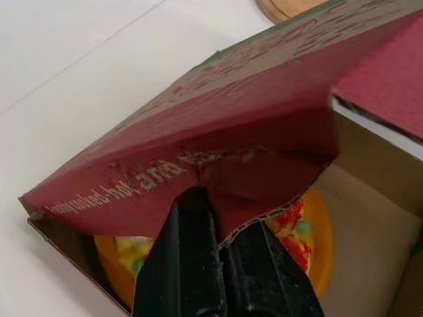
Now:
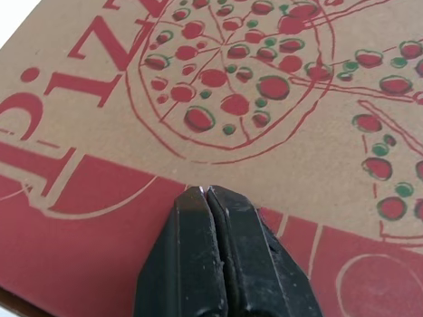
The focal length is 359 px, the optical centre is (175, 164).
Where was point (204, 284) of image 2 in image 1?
on the gripper
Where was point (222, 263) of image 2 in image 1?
on the gripper
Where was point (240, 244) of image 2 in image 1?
on the gripper
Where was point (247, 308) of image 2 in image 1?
on the gripper
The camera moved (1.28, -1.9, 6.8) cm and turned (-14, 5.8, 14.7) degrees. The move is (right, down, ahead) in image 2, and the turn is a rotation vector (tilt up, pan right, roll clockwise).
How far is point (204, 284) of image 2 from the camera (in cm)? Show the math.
In image 1: it moves with the camera, so can't triangulate
Depth ~ 6.1 cm
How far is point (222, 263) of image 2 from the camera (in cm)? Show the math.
In image 1: it moves with the camera, so can't triangulate
Depth ~ 6.6 cm
